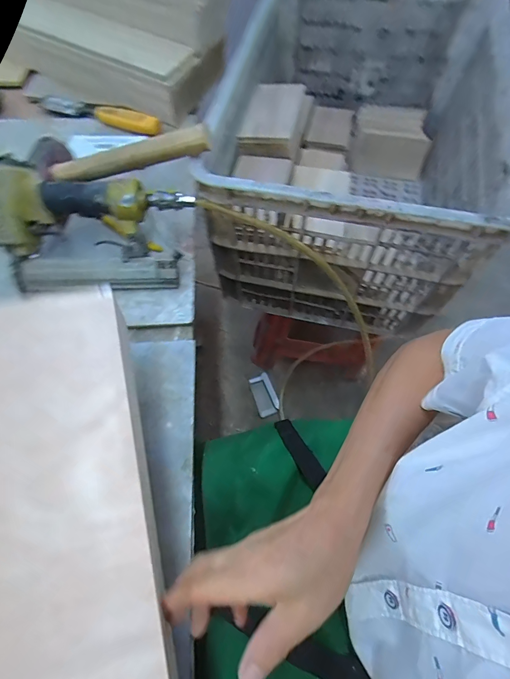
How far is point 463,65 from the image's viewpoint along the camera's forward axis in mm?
653

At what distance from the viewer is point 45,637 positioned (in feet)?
0.66

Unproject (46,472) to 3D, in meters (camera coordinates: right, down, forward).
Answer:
(-0.136, 0.087, 0.220)

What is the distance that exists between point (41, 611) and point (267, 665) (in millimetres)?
144

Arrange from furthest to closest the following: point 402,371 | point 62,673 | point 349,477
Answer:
point 402,371 → point 349,477 → point 62,673

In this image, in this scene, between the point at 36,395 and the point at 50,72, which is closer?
the point at 36,395

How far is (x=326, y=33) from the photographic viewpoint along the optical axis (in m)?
0.72

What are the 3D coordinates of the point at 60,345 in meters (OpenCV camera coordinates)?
(-0.145, 0.004, 0.250)

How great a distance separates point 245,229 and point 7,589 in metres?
0.47

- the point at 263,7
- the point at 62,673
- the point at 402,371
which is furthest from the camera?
the point at 263,7

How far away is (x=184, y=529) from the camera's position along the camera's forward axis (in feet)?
1.18

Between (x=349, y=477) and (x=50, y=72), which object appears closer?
(x=349, y=477)

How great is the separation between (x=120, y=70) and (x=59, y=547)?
0.66 meters

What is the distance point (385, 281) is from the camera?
0.52 m

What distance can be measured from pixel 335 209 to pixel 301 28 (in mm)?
587

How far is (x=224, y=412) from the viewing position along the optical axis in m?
1.07

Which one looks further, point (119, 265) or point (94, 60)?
point (94, 60)

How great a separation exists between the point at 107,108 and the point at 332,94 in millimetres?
548

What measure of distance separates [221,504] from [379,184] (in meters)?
0.79

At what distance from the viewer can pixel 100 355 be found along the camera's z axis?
0.25 meters

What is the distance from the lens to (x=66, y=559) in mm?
213

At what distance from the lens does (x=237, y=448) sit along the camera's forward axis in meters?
0.49

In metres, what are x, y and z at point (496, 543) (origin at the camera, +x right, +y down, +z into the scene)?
(0.140, 0.119, 0.195)
